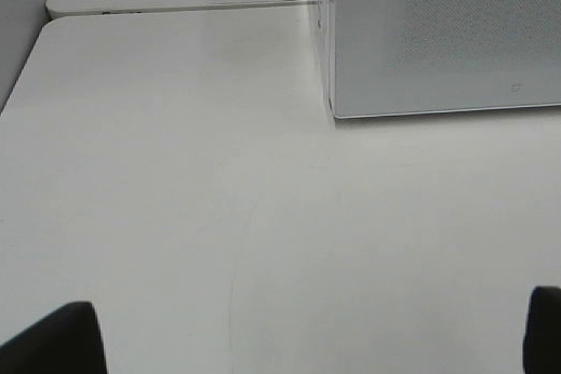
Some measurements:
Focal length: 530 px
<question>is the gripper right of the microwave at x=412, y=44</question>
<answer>no</answer>
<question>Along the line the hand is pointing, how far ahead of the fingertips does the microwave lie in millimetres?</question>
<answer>approx. 385 mm</answer>
